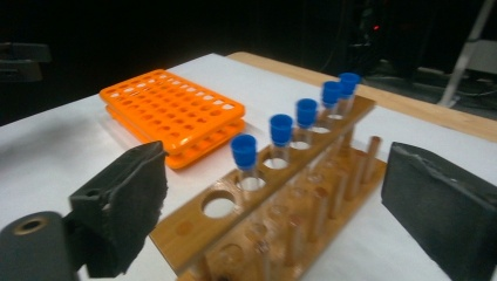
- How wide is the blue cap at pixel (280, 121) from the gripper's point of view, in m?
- About 0.013 meters
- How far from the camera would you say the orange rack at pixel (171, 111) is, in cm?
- About 35.3 centimeters
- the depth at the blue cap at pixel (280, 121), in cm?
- About 17.5 centimeters
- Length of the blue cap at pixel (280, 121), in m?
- About 0.022 meters
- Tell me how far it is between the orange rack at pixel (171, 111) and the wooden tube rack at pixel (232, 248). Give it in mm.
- About 210 millimeters
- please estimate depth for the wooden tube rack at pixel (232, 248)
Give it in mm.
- About 219 millimeters
